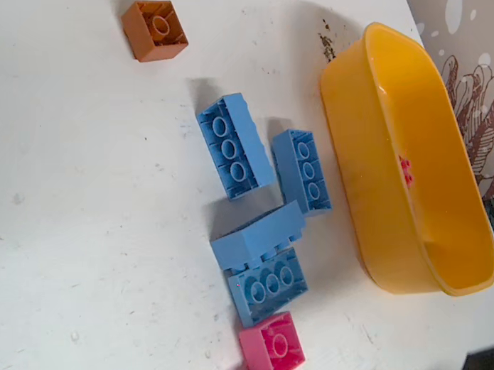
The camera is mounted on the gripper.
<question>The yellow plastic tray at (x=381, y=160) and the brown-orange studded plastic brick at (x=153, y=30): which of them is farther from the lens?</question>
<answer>The yellow plastic tray.</answer>
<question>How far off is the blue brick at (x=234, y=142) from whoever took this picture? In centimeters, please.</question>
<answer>33.0 cm.</answer>
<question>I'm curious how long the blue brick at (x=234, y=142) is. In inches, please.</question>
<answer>2.5 in.</answer>
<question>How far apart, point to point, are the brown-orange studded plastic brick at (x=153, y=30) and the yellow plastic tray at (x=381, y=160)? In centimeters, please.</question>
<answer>21.3 cm.</answer>
